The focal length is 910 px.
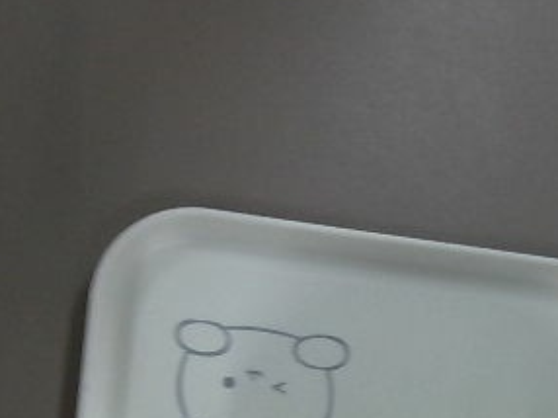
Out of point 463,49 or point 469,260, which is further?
point 463,49

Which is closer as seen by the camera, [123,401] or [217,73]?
[123,401]

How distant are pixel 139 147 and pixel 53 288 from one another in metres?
0.057

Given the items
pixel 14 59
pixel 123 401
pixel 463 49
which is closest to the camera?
pixel 123 401

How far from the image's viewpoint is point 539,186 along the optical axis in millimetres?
343

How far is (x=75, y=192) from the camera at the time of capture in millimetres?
307

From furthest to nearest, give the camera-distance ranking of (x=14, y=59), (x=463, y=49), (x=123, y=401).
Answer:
(x=463, y=49) → (x=14, y=59) → (x=123, y=401)

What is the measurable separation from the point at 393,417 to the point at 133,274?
0.329ft

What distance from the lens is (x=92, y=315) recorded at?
0.289 meters

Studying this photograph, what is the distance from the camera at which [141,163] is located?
315 mm

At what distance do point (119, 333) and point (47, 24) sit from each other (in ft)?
0.367

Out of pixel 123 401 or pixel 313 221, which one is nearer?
pixel 123 401

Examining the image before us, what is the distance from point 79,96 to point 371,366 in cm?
13.7

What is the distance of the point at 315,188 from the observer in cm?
32.5

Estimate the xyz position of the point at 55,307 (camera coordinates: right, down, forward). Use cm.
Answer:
(-7.4, 3.2, 29.5)

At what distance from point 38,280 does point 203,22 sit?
11.1 centimetres

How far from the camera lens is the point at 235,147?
1.060 feet

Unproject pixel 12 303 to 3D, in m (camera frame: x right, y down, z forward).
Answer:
(-0.087, 0.031, 0.293)

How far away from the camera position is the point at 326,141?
33.1cm

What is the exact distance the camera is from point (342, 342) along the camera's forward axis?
0.310 meters

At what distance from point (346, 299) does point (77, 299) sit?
9.2 cm

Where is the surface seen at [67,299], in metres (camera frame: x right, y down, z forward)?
(-0.070, 0.030, 0.297)

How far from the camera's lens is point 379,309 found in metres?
0.316
